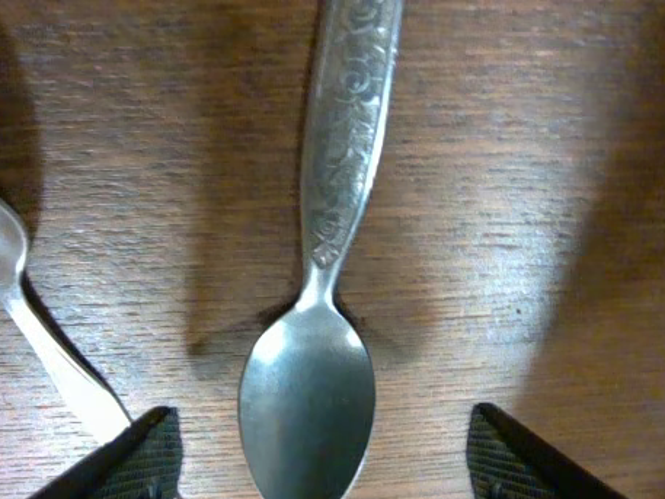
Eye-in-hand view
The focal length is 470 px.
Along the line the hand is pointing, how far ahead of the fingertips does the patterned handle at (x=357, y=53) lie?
0.6 cm
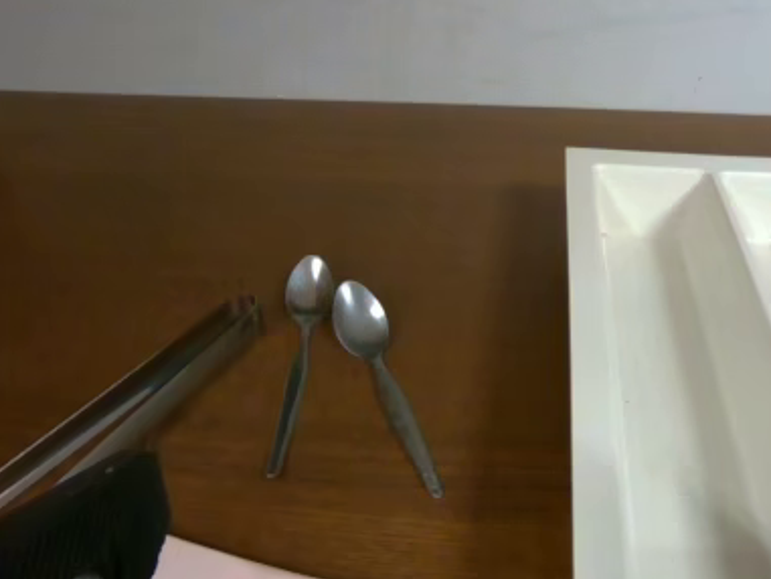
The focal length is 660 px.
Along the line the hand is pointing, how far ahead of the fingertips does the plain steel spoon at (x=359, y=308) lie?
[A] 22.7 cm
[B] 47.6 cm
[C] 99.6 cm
A
